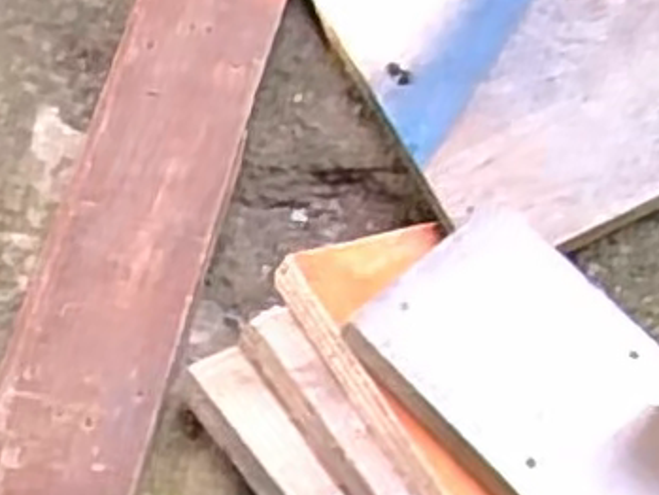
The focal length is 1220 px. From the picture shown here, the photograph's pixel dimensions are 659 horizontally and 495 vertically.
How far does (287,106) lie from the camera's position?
67.5 cm

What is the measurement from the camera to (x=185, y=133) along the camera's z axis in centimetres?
63.6

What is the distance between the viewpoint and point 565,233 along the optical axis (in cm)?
61.0

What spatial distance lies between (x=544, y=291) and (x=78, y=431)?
230mm

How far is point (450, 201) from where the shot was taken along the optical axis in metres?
0.63

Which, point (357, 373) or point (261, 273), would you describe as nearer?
point (357, 373)

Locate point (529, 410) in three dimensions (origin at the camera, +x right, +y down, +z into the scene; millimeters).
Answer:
(89, 73, 543)

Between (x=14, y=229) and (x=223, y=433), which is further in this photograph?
(x=14, y=229)

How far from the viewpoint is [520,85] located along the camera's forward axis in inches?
25.65

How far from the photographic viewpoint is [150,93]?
2.129ft

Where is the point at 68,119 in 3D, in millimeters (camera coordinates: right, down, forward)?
(-145, -71, 680)

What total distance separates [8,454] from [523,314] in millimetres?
249

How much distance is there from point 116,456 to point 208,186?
0.483ft

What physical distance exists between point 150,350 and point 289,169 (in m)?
0.14

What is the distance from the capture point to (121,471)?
0.56 meters

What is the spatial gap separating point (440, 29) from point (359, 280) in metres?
0.16

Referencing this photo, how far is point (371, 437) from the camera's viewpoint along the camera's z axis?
0.55 metres

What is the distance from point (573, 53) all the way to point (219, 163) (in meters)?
0.20

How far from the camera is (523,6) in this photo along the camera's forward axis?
674mm

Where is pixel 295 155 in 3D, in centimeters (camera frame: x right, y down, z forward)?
(-1.9, -5.0, 66.9)
